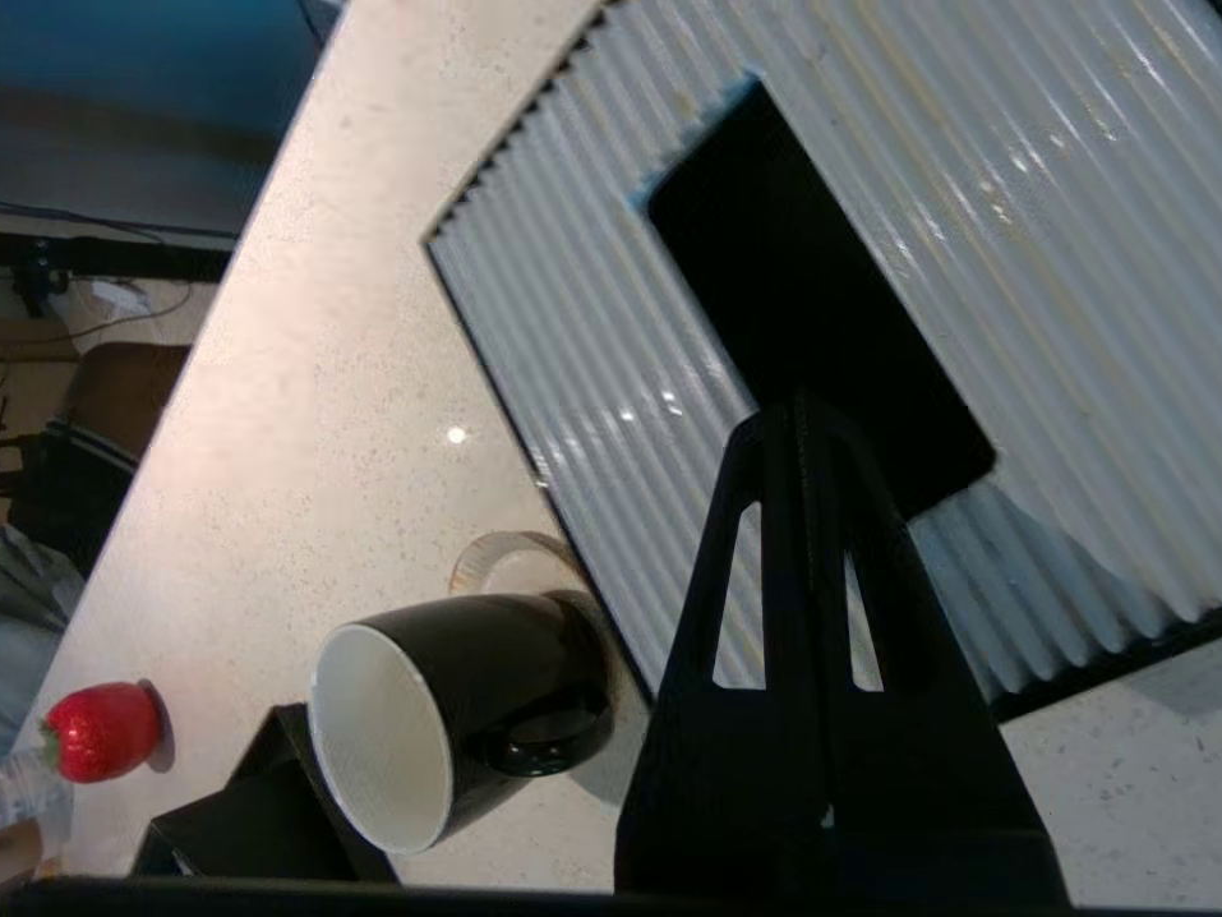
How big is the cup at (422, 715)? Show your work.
Real size ≈ 12.2 cm
Edge pixels: (322, 772), (589, 622)
Apparent size = √((589 − 322)² + (772 − 622)²) = 306 px
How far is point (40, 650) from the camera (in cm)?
109.7
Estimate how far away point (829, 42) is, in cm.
11.6
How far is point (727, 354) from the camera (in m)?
0.134
